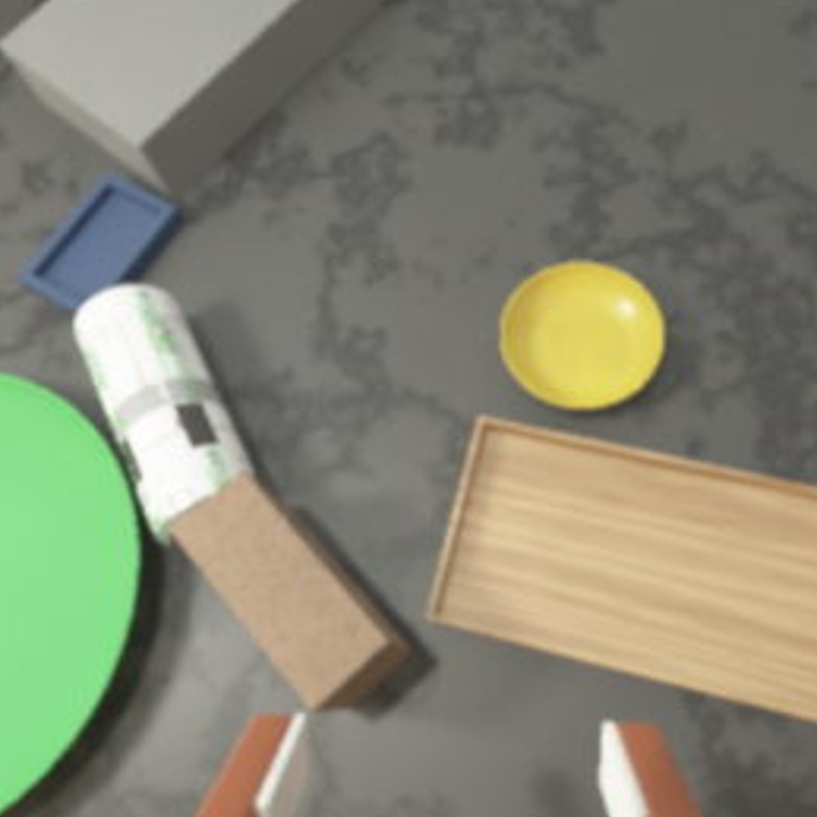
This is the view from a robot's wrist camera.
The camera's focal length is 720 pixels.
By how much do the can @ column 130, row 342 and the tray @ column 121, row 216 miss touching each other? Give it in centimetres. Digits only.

2

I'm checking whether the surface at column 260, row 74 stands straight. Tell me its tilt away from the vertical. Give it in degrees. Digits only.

0

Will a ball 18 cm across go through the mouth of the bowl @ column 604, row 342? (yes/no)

no

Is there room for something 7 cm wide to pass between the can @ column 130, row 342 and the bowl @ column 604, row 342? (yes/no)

yes

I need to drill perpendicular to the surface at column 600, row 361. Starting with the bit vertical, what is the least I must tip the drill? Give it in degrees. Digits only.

0

